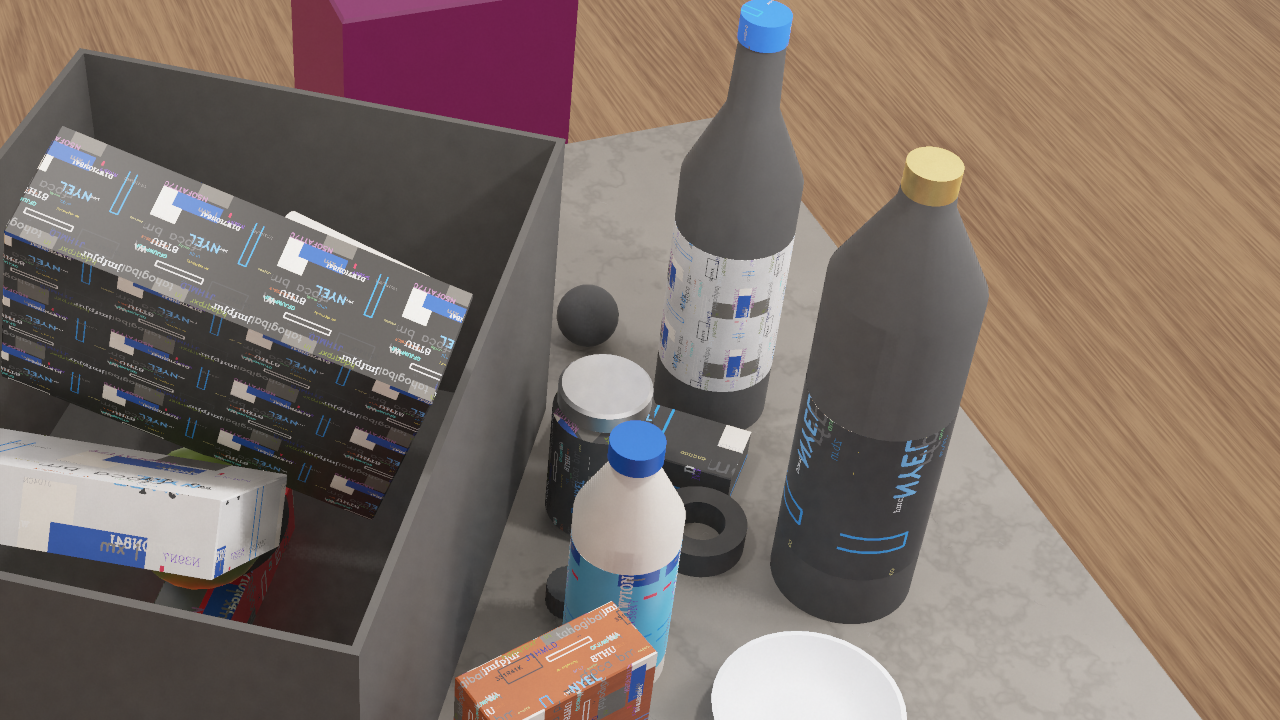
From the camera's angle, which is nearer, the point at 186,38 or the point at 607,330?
the point at 607,330

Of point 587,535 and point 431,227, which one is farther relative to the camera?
point 431,227

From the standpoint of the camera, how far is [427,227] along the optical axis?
1.17m

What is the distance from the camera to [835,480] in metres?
1.07

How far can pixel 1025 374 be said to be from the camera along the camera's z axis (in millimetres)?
2647

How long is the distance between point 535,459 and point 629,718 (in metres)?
0.33

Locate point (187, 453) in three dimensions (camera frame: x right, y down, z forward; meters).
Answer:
(-0.240, 0.050, 1.008)

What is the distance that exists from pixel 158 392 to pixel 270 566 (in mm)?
195

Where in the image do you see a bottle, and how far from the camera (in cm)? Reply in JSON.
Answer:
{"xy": [733, 238], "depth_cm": 114.6}

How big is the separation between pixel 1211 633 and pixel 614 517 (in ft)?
4.98

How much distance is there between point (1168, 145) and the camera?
10.175 feet

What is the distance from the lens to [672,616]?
1.14 meters

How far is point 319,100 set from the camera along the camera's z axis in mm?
1126

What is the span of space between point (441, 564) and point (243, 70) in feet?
7.21

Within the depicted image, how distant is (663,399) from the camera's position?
49.59 inches

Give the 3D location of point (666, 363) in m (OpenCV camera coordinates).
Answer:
(0.017, 0.002, 1.240)

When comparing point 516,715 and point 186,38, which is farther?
point 186,38

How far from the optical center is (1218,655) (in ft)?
7.53
